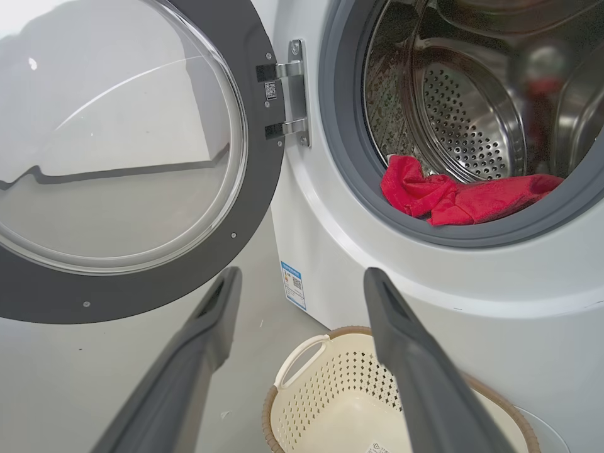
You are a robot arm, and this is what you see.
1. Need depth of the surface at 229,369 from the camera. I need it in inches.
Its depth is about 22.1 inches.
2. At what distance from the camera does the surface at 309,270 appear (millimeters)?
573 millimeters.
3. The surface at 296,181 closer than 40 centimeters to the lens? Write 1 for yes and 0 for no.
0
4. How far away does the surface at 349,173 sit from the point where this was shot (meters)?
The surface at 349,173 sits about 0.443 meters away.
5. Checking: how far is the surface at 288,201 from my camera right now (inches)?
Somewhere near 21.3 inches.
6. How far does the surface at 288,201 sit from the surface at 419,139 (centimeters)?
Straight line: 33.2 centimeters.
